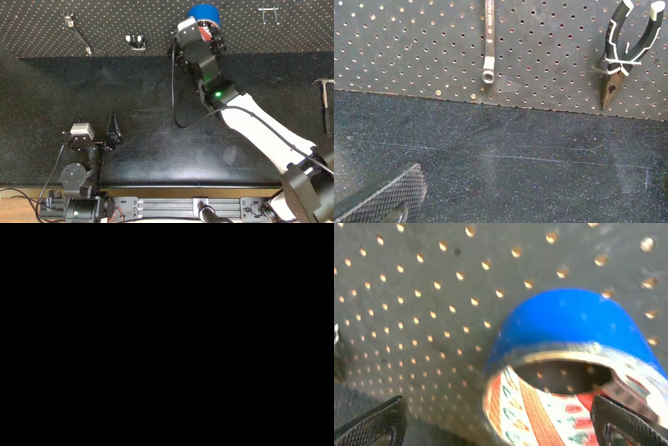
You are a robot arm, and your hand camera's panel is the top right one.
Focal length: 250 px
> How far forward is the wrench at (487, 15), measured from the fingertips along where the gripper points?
0.238 metres.
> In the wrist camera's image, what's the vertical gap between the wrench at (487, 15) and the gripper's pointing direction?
0.014 metres up.
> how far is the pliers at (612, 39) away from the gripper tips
0.242 metres.
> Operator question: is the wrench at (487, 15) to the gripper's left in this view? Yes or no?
Yes.
